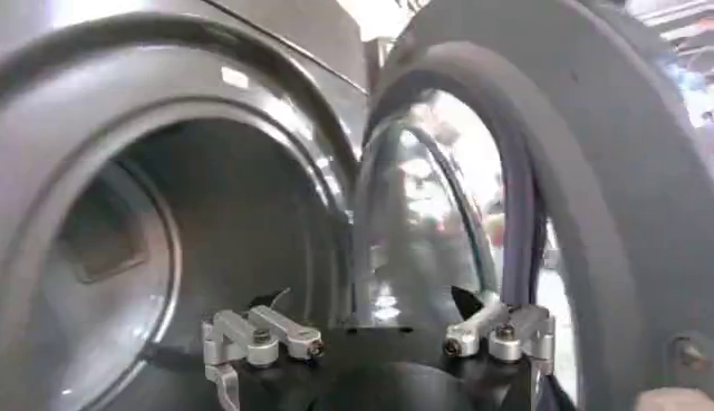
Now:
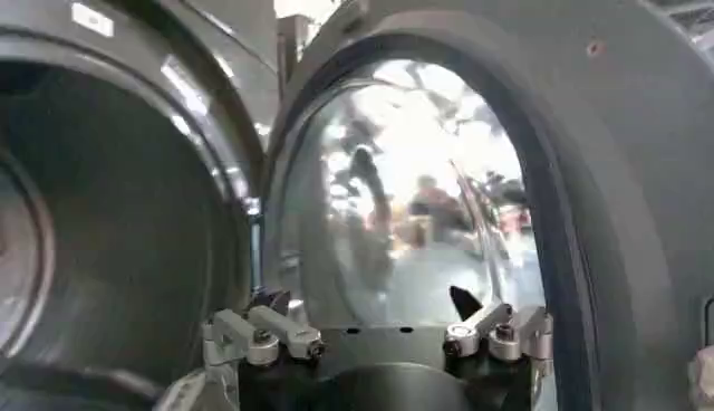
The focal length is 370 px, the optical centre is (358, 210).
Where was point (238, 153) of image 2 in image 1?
[337, 171]
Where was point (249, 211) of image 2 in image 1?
[348, 220]
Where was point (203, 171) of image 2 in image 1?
[311, 189]
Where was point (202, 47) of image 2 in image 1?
[309, 84]
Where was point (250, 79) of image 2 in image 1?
[345, 104]
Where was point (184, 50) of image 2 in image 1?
[296, 89]
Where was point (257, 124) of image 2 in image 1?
[351, 143]
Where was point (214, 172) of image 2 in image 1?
[318, 188]
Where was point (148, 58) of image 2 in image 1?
[271, 100]
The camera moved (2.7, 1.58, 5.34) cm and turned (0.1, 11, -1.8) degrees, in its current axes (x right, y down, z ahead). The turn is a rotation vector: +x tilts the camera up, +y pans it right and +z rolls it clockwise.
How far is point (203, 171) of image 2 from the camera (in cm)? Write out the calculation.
In image 1: (311, 189)
Lens distortion: small
With the camera's turn undone = (311, 189) rotated by (-0.1, -11, 1.8) degrees = (237, 186)
Disparity in x = 237 − 203 = 34 px
Pixels from centre = 237 − 358 = -121 px
Depth = (focal length × move right − pixels from centre × move ahead) ÷ disparity = (370 × 2.7 − (-121) × 5.34) ÷ 34 = (999 − (-646.14)) ÷ 34 = 1645.14 ÷ 34 = 48.4 cm
